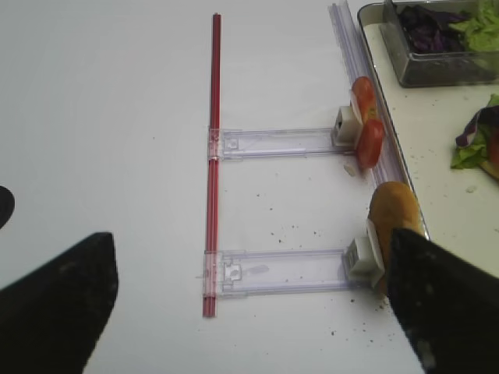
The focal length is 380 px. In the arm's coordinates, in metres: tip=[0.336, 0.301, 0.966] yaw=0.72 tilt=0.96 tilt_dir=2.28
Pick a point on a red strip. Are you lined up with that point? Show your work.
Red strip: pixel (212, 209)
Spot straight below the gripper: (246, 354)
Error right in the picture ≈ -0.032 m
Error up in the picture ≈ 0.125 m
Picture right, in the arm's axes = (cos(yaw), sin(yaw)) = (cos(0.72), sin(0.72)) = (0.752, 0.659)
Picture up, in the arm's axes = (-sin(yaw), cos(yaw)) = (-0.659, 0.752)
Move = error right × picture right + error up × picture up = -0.032 × (0.752, 0.659) + 0.125 × (-0.659, 0.752) = (-0.106, 0.073) m
Target = tip + move = (0.336, 0.301) + (-0.106, 0.073) = (0.230, 0.374) m
Length of the move = √((-0.106)² + 0.073²) = 0.129 m
Lined up (within 0.02 m)? 0.129 ≥ 0.02, so no
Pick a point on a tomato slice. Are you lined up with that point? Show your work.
Tomato slice: pixel (368, 151)
Spot straight below the gripper: (246, 354)
Error right in the picture ≈ 0.111 m
Error up in the picture ≈ 0.162 m
Picture right, in the arm's axes = (cos(yaw), sin(yaw)) = (cos(0.72), sin(0.72)) = (0.752, 0.659)
Picture up, in the arm's axes = (-sin(yaw), cos(yaw)) = (-0.659, 0.752)
Move = error right × picture right + error up × picture up = 0.111 × (0.752, 0.659) + 0.162 × (-0.659, 0.752) = (-0.023, 0.195) m
Target = tip + move = (0.336, 0.301) + (-0.023, 0.195) = (0.313, 0.496) m
Length of the move = √((-0.023)² + 0.195²) = 0.196 m
Lined up (within 0.02 m)? 0.196 ≥ 0.02, so no
